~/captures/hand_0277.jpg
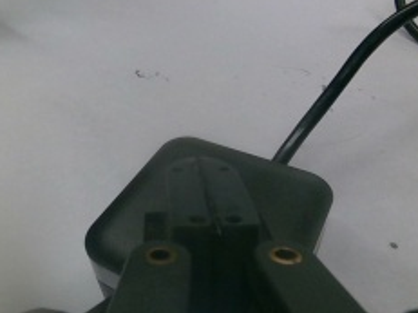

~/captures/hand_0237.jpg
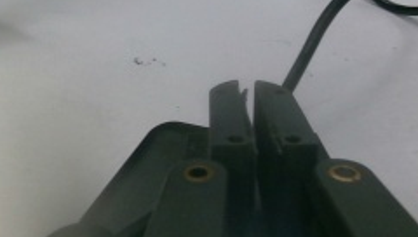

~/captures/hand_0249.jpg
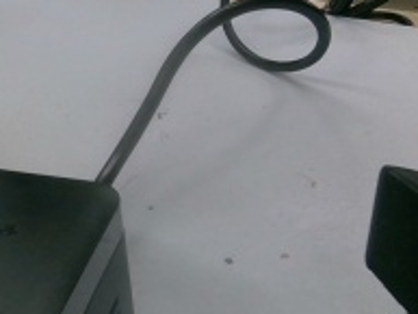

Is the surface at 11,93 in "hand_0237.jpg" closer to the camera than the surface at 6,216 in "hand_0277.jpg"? no
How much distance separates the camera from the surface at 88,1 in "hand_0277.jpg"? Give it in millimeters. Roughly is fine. roughly 407mm
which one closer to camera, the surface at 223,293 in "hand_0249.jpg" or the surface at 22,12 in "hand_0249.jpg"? the surface at 223,293 in "hand_0249.jpg"
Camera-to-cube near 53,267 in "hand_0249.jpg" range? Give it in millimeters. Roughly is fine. roughly 110mm
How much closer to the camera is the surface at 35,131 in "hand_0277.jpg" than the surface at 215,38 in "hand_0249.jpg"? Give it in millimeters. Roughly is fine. 155mm
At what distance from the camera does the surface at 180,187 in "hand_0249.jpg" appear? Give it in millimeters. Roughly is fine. roughly 231mm
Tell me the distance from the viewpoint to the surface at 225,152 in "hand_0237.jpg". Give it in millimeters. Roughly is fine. roughly 81mm
